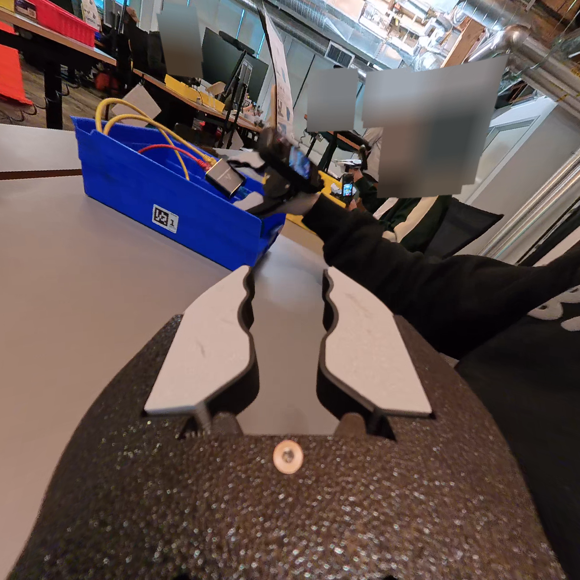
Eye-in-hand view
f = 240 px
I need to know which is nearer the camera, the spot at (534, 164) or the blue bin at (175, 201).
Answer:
The blue bin at (175, 201).
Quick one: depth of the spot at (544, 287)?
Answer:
Approximately 30.7 centimetres.
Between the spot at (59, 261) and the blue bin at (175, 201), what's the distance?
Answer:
Approximately 15.4 centimetres.
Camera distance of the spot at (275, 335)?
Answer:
Approximately 32.3 centimetres.
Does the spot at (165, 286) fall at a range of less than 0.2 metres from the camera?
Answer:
Nope.
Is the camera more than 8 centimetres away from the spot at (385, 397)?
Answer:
Nope.
